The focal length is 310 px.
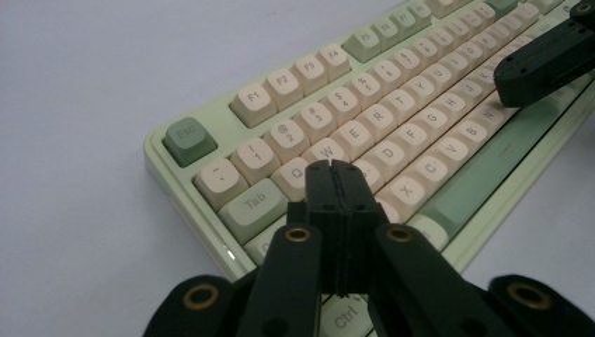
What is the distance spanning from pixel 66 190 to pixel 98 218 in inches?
1.07

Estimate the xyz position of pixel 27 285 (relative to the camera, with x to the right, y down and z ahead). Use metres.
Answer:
(-0.121, 0.052, 0.135)

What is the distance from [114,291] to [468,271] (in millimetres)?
167

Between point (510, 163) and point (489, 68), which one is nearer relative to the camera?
point (510, 163)

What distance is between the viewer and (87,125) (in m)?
0.187

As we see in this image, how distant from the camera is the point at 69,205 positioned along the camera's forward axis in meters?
0.157

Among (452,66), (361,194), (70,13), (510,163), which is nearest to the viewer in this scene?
(361,194)

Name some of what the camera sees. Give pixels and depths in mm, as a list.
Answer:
- keyboard [393,106]: 166 mm

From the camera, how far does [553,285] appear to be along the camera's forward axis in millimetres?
148

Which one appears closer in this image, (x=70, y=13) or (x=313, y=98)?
(x=313, y=98)

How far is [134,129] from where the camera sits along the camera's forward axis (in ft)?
0.613

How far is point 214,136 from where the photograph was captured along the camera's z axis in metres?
0.150

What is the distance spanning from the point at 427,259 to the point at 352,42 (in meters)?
0.162

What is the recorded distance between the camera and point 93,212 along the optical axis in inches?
6.13

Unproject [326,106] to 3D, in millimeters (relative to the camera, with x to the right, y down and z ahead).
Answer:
(15, -33, 162)

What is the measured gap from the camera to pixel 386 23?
198 mm

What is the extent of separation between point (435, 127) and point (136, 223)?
16.3 centimetres

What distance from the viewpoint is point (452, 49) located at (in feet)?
0.664
